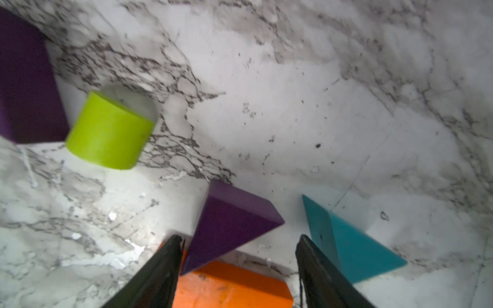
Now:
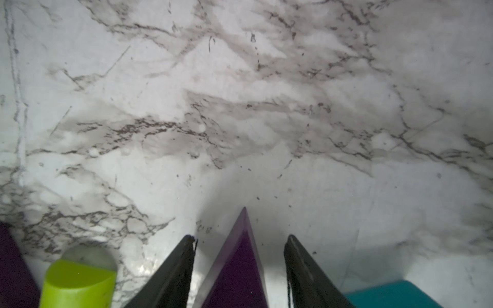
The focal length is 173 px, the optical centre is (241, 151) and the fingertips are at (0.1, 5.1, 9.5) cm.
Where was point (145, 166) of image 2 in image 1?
[211, 33]
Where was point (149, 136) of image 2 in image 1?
[223, 5]
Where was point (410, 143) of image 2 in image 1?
[427, 100]
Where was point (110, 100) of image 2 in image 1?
out of view
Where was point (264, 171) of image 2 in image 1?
[314, 79]
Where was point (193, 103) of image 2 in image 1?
out of view
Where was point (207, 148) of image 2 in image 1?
[273, 39]
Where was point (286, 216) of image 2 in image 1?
[320, 125]
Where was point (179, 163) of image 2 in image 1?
[244, 43]
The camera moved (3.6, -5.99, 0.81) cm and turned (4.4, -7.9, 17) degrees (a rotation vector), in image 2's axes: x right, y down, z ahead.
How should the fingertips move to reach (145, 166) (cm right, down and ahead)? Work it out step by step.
Same point in image 1: (211, 33)
Lens distortion: small
Without the rotation = (211, 33) rotated by (-4.4, 7.9, -17) degrees = (207, 63)
Parallax in y = 63 - 166 = -103 px
Pixels from centre = 63 - 151 = -88 px
Depth = (focal length * move down - pixels from centre * move ahead) / parallax = (173 * (-5.99) - (-88) * 0.81) / (-103) = (-1036.27 - (-71.28)) / (-103) = -964.99 / (-103) = 9.4 cm
Right of the camera = (x - centre x) * depth / focal length = (145 - 241) * 9.4 / 173 = -5.2 cm
Down from the camera = (y - centre y) * depth / focal length = (166 - 151) * 9.4 / 173 = 0.8 cm
Offset = (right, down, depth) - fingertips = (-5.2, 0.8, 9.4) - (0.1, 5.1, 9.5) = (-5.3, -4.3, -0.1) cm
Is that point where the fingertips would close? no
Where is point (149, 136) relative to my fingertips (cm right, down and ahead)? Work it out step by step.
Same point in image 1: (223, 5)
Lens distortion: small
Without the rotation = (223, 5) rotated by (-4.4, 7.9, -17) degrees = (210, 36)
Parallax in y = 36 - 136 = -100 px
Pixels from centre = 36 - 151 = -115 px
Depth = (focal length * move down - pixels from centre * move ahead) / parallax = (173 * (-5.99) - (-115) * 0.81) / (-100) = (-1036.27 - (-93.15)) / (-100) = -943.12 / (-100) = 9.4 cm
Right of the camera = (x - centre x) * depth / focal length = (149 - 241) * 9.4 / 173 = -5.0 cm
Down from the camera = (y - centre y) * depth / focal length = (136 - 151) * 9.4 / 173 = -0.8 cm
Offset = (right, down, depth) - fingertips = (-5.0, -0.8, 9.4) - (0.1, 5.1, 9.5) = (-5.1, -5.9, -0.1) cm
Is that point where the fingertips would close? no
